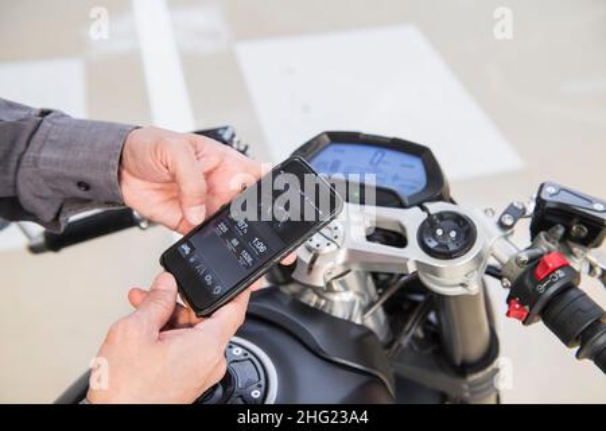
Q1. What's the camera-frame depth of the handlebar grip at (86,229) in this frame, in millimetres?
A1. 1069 mm

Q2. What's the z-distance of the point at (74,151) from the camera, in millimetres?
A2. 970 mm

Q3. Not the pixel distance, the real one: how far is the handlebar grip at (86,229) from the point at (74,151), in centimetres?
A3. 13 cm

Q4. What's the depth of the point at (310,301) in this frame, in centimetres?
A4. 94 cm

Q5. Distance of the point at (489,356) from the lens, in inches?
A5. 40 in

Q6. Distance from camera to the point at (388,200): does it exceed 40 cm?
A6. yes

